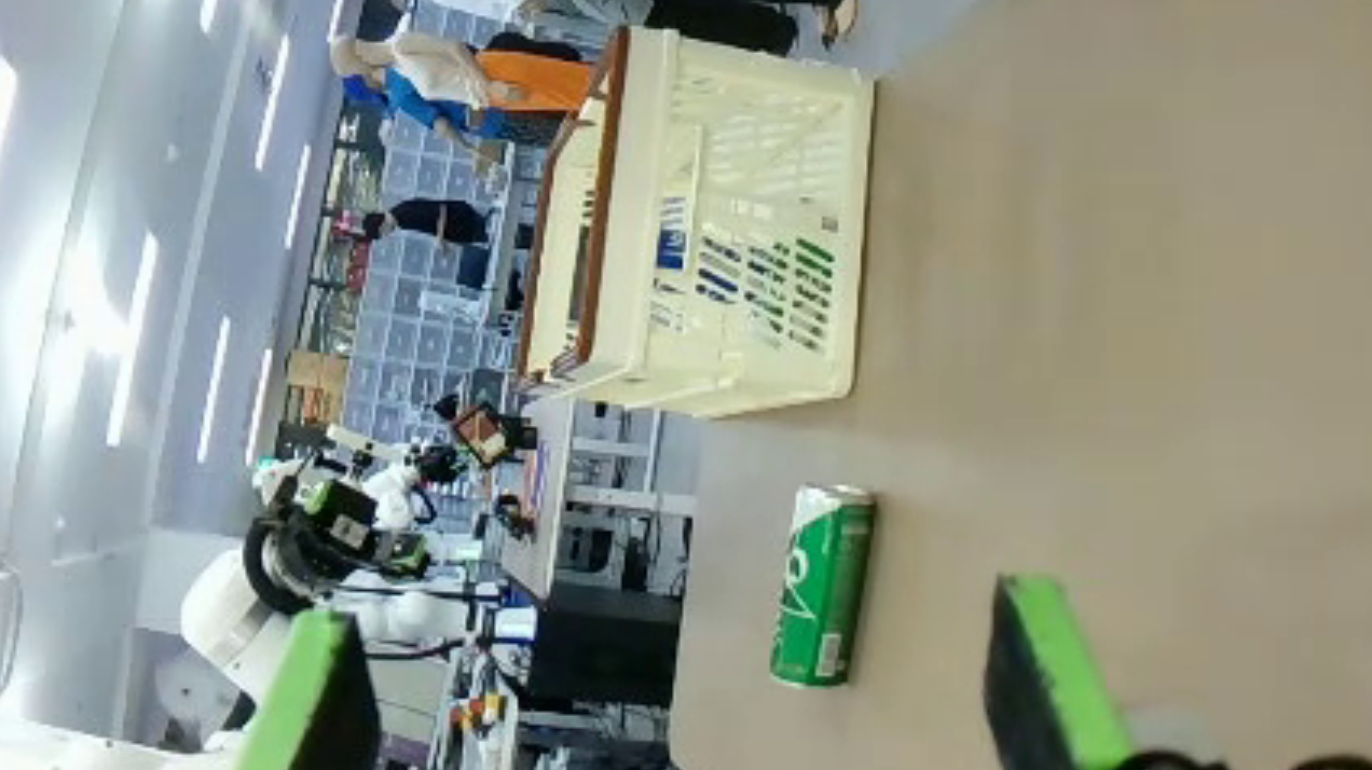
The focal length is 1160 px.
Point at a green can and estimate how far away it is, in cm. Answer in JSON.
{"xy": [823, 580], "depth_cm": 73.5}
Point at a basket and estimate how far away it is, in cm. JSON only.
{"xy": [719, 228], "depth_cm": 83.0}
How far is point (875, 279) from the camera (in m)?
0.82
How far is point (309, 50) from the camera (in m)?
5.54
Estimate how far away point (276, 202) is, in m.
5.50
